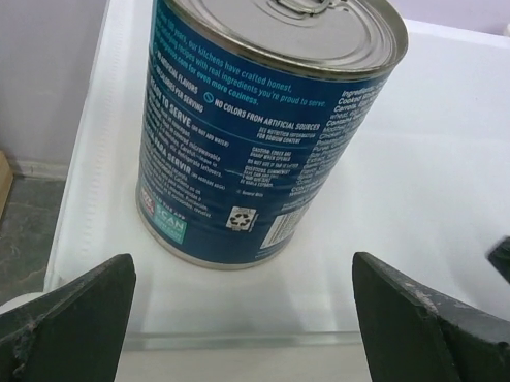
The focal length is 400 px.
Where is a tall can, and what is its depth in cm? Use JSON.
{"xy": [275, 56], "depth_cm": 10.6}
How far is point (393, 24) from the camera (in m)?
0.140
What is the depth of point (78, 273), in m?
0.167
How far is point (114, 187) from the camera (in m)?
0.197
